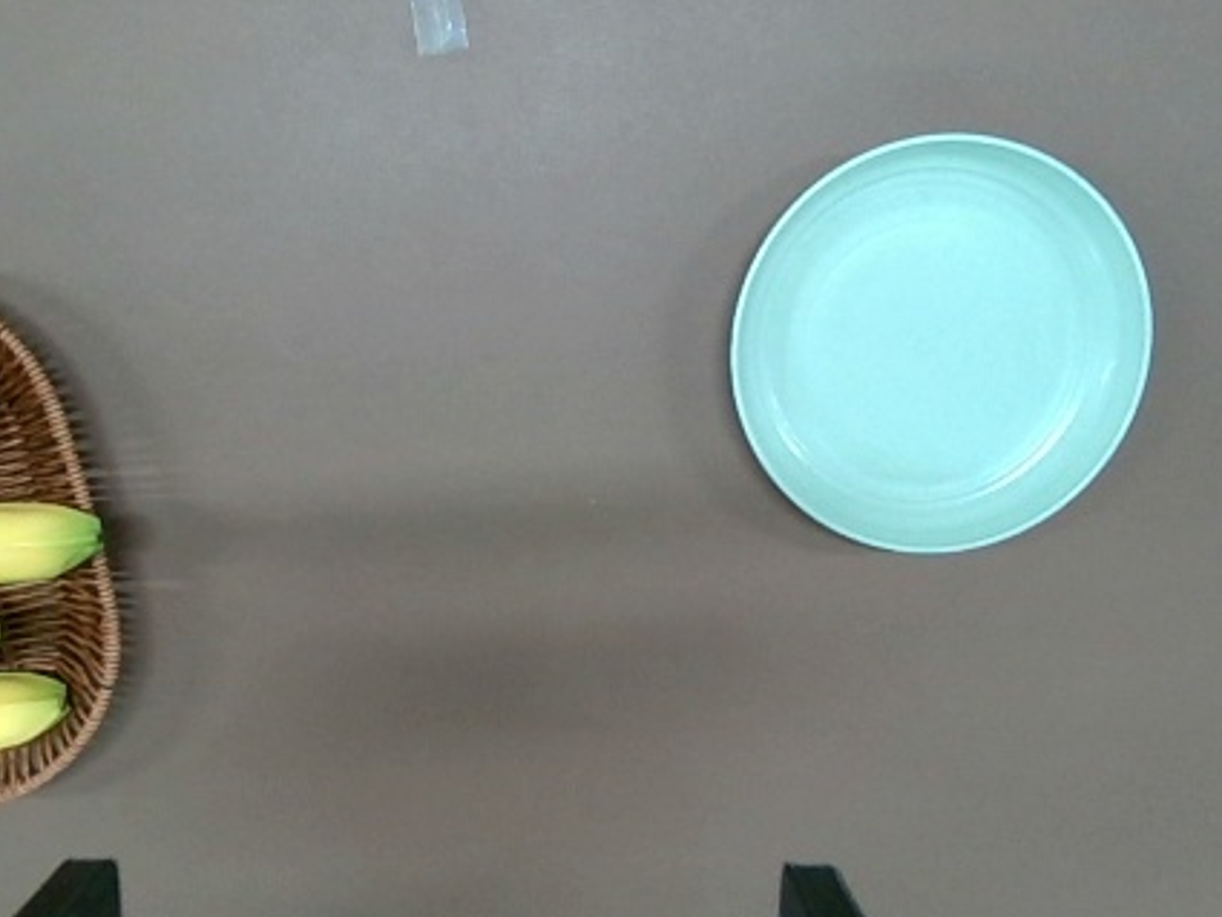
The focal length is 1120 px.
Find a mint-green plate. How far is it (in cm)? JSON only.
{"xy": [947, 311], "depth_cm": 53.2}
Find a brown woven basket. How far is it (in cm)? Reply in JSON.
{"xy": [12, 455], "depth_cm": 54.3}
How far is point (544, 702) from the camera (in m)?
0.576
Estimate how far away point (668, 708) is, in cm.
57.6
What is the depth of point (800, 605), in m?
0.565
